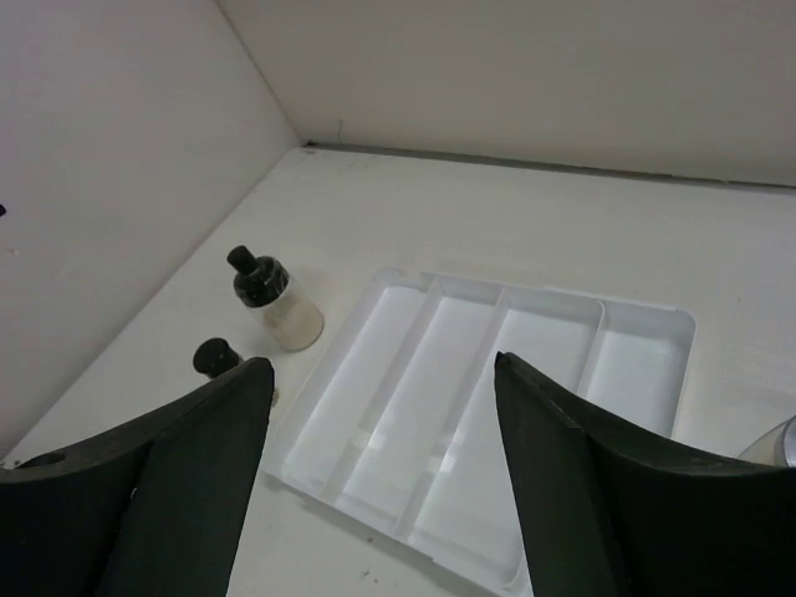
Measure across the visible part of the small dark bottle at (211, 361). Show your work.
True size ≈ 3.8 cm
Endpoints: (200, 372), (229, 345)
Size in the image = sqrt((229 - 200)^2 + (372 - 345)^2) = 40 px
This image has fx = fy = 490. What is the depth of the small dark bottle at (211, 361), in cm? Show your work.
Distance = focal length * true size / size in the image = 490 * 3.8 / 40 = 46.5 cm
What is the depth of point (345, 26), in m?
0.66
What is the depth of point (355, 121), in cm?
80.4
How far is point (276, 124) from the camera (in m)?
0.89
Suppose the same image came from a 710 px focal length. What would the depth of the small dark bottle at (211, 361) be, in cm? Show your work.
Distance = focal length * true size / size in the image = 710 * 3.8 / 40 = 67.5 cm
